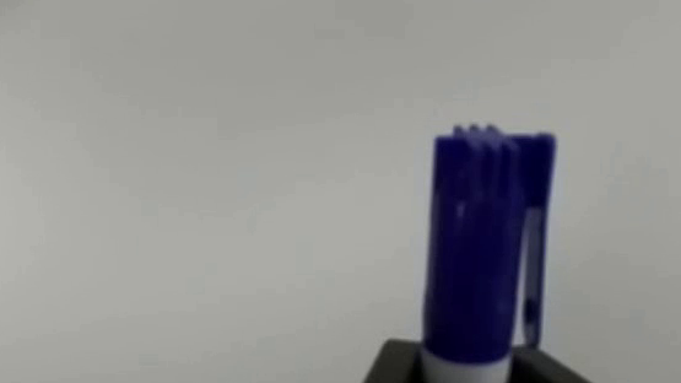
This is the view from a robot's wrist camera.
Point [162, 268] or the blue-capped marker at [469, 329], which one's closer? The blue-capped marker at [469, 329]
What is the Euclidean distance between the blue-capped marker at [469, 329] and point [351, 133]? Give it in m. 0.205 m
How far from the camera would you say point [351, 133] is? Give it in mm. 347 mm
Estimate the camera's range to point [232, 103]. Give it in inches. 13.7 in
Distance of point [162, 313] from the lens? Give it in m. 0.368 m
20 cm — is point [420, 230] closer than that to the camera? No
